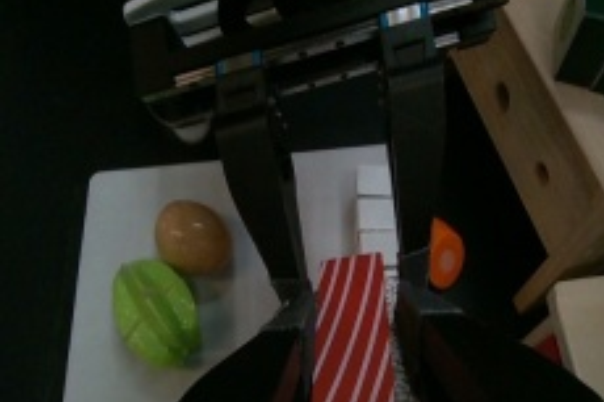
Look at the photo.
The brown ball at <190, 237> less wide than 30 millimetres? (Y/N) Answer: N
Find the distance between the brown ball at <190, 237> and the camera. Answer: 12.1 inches
